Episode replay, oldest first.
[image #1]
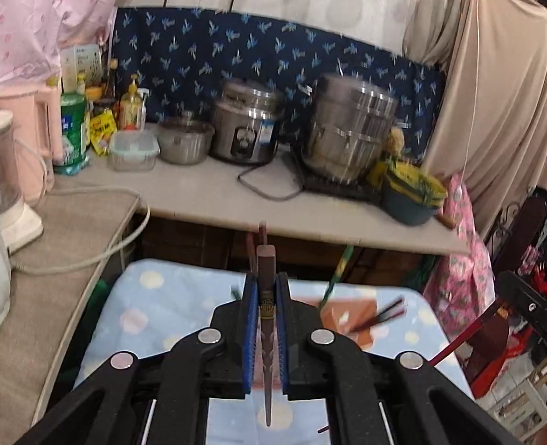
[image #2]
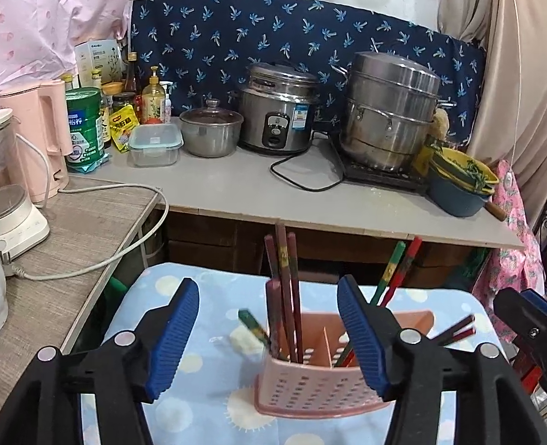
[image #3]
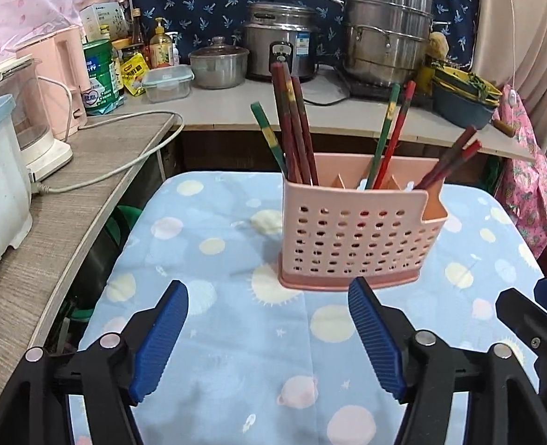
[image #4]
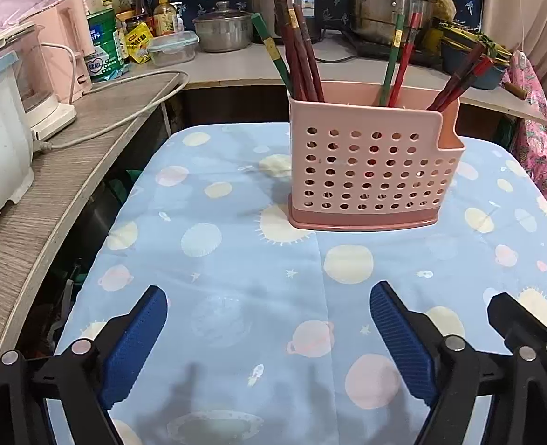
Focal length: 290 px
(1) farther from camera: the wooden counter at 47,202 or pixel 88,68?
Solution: pixel 88,68
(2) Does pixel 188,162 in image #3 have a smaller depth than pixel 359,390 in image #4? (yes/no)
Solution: no
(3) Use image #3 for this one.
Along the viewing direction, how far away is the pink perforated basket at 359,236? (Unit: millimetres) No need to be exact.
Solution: 279
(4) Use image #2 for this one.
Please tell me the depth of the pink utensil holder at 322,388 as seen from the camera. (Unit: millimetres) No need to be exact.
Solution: 247
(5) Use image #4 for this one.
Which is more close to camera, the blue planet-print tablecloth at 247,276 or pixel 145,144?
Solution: blue planet-print tablecloth at 247,276
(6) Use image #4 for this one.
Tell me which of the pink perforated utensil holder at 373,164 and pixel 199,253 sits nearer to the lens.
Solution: pink perforated utensil holder at 373,164
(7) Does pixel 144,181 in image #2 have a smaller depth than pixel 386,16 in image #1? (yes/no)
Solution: yes
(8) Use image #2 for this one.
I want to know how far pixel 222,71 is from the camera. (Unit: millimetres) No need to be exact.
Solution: 969
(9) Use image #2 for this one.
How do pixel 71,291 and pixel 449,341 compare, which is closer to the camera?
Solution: pixel 449,341
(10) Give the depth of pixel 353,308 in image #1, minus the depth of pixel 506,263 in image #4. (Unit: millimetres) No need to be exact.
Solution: 128
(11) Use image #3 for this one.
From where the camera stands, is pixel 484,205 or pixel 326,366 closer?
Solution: pixel 326,366
